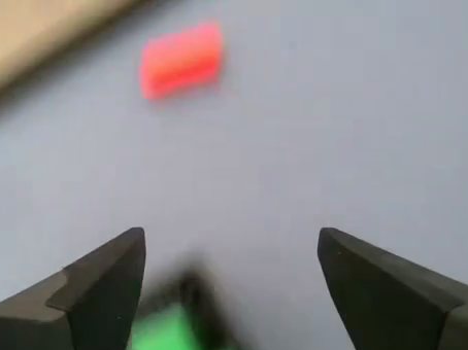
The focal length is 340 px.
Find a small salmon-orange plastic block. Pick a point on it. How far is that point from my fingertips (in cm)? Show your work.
Where the fingertips would meet: at (231, 246), depth: about 11.0 cm
Small salmon-orange plastic block: at (182, 56), depth: about 27.3 cm
Ahead = object depth - fingertip depth = 27.3 - 11.0 = 16.3 cm
Right of the fingertips: about -2.5 cm
Down from the fingertips: about -12.8 cm
Total distance = sqrt(ahead^2 + right^2 + down^2) = sqrt(16.3^2 + (-2.5)^2 + (-12.8)^2) = 20.9 cm
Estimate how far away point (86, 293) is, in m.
0.07
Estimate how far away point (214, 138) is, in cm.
25.4
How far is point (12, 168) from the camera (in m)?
0.28
